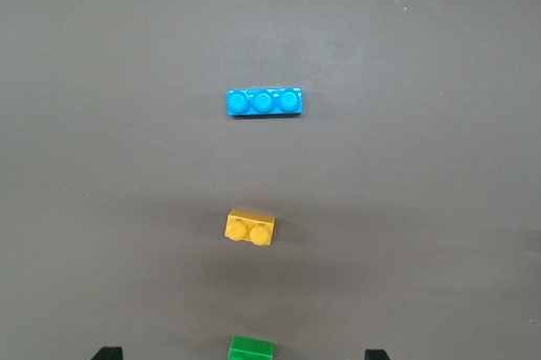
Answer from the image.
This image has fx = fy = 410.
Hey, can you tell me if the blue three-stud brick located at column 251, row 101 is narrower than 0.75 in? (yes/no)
no
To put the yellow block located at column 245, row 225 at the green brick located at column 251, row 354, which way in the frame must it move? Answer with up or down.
down
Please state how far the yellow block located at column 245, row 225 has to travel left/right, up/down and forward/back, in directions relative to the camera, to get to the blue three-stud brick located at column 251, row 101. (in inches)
0.4 in right / 6.1 in up / 1.6 in back
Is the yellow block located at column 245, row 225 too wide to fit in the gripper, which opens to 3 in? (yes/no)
no
